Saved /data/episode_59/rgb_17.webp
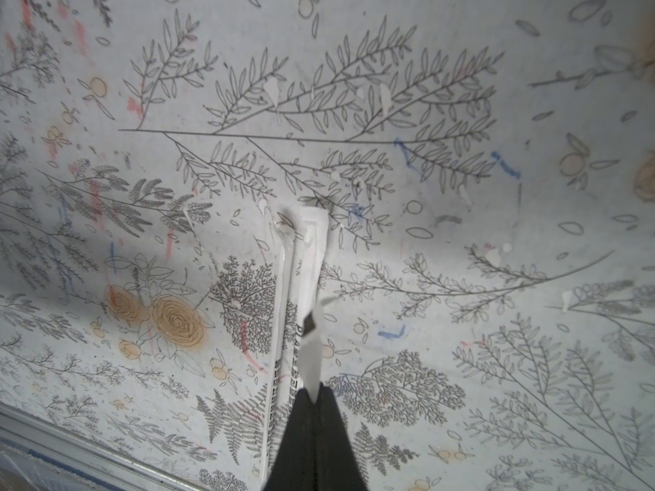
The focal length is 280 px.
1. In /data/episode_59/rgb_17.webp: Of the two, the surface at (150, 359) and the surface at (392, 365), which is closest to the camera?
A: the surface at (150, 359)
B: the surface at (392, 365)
B
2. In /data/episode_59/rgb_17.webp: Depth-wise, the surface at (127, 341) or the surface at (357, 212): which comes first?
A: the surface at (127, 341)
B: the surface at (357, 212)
B
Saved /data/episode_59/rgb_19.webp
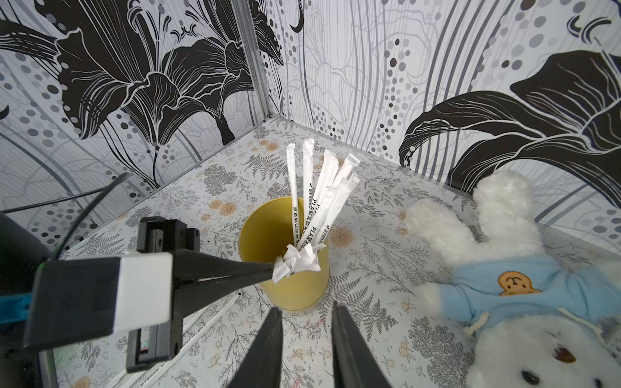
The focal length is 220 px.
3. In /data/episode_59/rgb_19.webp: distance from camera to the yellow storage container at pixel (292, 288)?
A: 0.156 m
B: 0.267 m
B
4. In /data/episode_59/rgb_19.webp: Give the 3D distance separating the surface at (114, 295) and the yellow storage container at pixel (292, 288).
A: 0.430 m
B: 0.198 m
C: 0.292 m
B
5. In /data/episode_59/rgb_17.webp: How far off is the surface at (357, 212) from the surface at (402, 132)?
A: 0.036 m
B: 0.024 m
A
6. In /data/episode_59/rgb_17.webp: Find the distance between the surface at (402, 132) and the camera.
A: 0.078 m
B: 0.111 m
B
